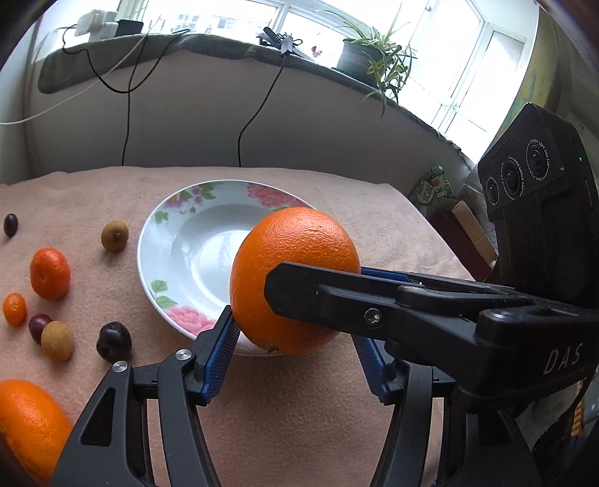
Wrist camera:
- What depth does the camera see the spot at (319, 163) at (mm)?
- The depth is 540 mm.
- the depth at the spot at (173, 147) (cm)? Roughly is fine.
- Roughly 36 cm from the viewpoint.
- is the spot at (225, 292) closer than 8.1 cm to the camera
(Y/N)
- N
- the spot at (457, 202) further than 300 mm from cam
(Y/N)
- Y
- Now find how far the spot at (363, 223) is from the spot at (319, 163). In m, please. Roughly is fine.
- It comes to 0.29 m.
